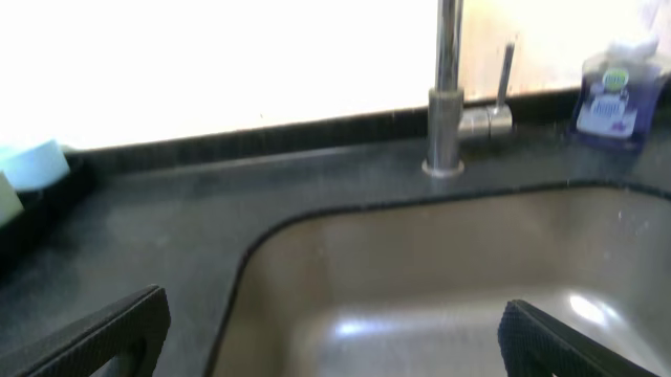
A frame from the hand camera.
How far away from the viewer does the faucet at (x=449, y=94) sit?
35.0 cm.
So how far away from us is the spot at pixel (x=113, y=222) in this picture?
40.3 cm.
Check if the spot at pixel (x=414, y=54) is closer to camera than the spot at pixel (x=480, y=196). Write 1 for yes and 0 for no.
0
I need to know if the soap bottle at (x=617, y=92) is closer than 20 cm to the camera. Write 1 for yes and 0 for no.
0
